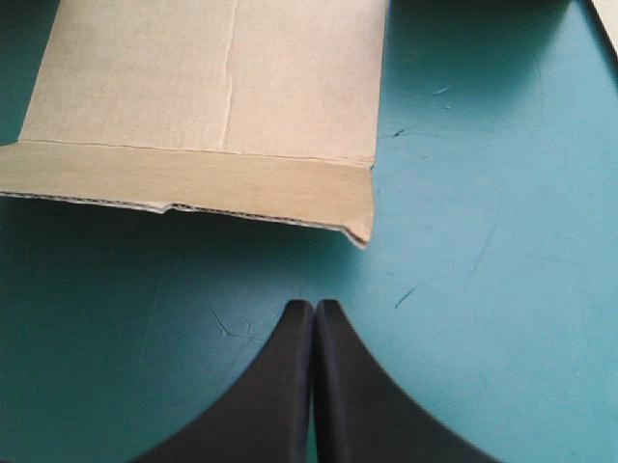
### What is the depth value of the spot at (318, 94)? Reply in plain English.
Maybe 23.2 centimeters.

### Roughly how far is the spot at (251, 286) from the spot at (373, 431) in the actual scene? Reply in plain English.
Somewhere around 14.4 centimeters.

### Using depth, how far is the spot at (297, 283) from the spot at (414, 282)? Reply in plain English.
Looks like 5.0 centimeters.

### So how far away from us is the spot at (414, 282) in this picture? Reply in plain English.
Its depth is about 20.3 centimeters.

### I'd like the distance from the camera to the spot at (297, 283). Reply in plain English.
The camera is 20.6 centimeters from the spot at (297, 283).

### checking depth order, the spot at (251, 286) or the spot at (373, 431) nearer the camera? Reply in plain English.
The spot at (373, 431) is nearer.

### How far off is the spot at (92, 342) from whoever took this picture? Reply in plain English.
It's 20.2 centimeters away.

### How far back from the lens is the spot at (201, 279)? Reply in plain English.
About 20.8 centimeters.

